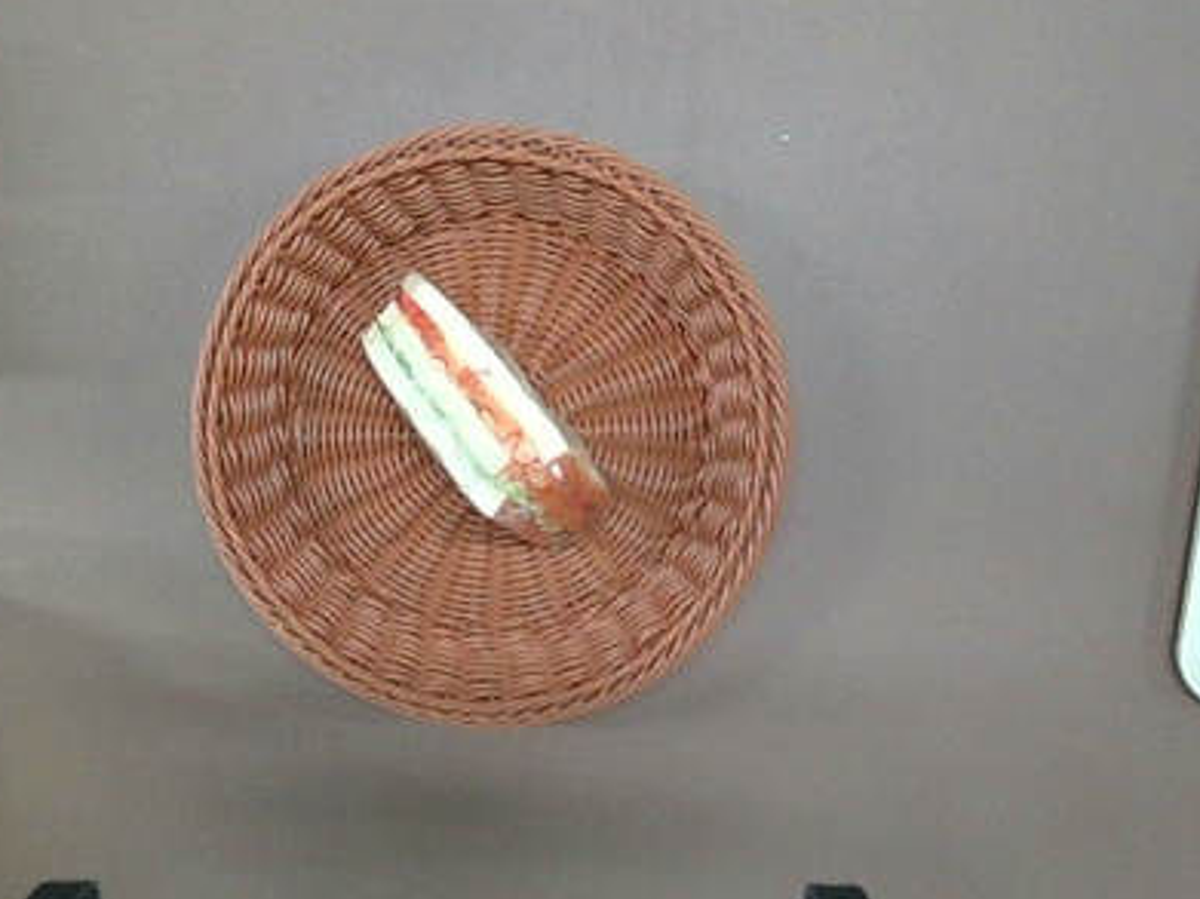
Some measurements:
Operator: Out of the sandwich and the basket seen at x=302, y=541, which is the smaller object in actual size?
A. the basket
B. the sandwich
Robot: B. the sandwich
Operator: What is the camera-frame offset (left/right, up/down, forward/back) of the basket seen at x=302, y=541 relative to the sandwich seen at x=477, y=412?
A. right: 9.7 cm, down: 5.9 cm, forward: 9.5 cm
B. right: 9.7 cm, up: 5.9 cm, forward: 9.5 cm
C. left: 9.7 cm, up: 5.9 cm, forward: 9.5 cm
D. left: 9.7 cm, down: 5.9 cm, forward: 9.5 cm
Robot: D. left: 9.7 cm, down: 5.9 cm, forward: 9.5 cm
